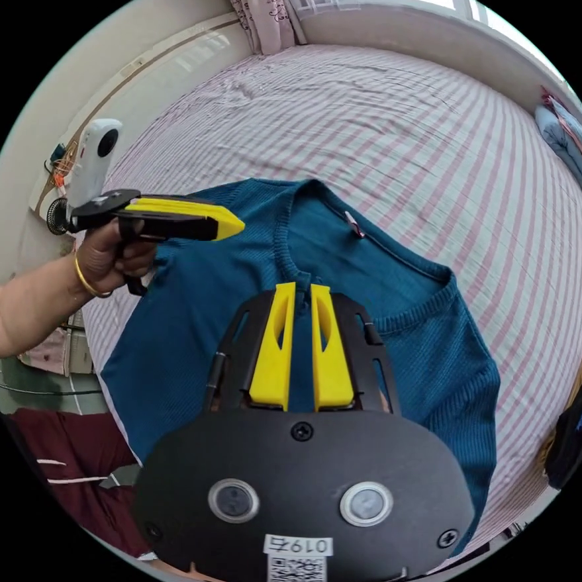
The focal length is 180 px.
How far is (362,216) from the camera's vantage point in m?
0.212

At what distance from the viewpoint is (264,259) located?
245 mm

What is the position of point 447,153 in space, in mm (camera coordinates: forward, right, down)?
(194, 270, -241)

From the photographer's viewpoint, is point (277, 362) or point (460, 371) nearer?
point (277, 362)

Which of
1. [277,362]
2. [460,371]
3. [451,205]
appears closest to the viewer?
[277,362]

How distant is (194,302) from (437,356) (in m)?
0.331

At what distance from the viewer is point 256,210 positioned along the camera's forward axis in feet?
0.895

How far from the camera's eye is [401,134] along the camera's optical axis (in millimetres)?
229

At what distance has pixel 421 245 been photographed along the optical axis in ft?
0.625

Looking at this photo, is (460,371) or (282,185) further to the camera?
(282,185)

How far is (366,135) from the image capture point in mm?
250

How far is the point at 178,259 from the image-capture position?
0.991ft

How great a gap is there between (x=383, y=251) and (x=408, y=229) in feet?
0.169

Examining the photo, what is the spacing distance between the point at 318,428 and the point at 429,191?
1.003ft

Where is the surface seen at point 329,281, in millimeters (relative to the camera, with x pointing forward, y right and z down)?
(214, 45, -11)

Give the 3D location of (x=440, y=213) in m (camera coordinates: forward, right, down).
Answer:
(0.188, 0.202, -0.106)

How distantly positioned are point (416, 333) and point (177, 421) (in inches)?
14.66

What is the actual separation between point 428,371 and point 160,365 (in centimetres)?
40.0

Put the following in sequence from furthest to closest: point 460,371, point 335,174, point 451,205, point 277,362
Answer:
point 335,174
point 451,205
point 460,371
point 277,362

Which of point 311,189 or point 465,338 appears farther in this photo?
point 311,189

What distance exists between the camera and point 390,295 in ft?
0.618

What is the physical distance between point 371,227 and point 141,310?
445mm

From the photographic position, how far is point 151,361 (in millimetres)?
280
